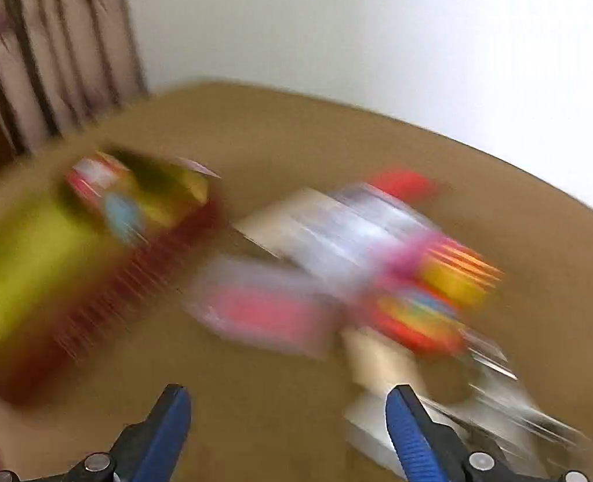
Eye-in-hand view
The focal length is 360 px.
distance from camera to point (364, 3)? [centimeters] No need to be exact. roughly 43 cm
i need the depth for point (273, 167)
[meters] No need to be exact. roughly 0.41 m
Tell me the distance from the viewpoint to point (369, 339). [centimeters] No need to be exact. roughly 22 cm
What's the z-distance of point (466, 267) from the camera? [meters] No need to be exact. roughly 0.24 m
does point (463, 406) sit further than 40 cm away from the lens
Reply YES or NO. NO
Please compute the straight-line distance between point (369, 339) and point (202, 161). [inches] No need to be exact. roughly 12 in
